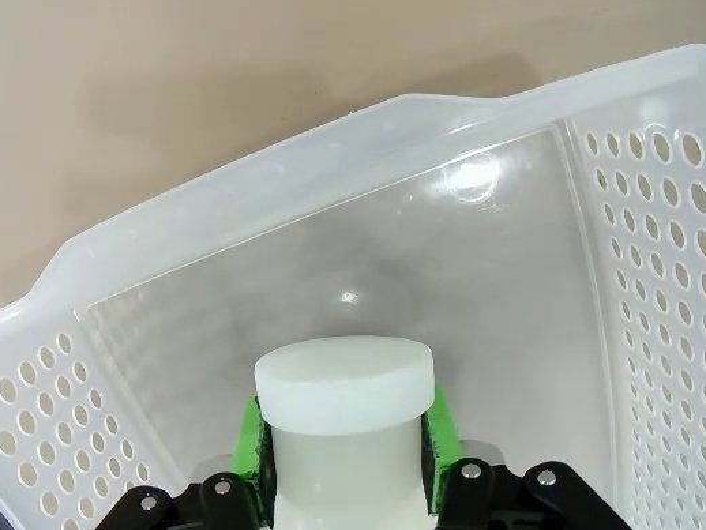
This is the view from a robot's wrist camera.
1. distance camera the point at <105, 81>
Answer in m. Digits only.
0.144
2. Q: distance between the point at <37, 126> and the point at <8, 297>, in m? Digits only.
0.069
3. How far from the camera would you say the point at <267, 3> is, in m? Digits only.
0.140
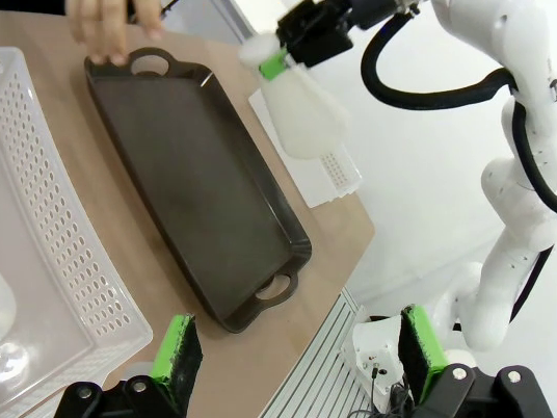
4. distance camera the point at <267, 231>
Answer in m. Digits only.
0.605
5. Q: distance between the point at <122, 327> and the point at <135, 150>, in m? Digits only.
0.242
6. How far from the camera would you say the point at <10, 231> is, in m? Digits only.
0.274
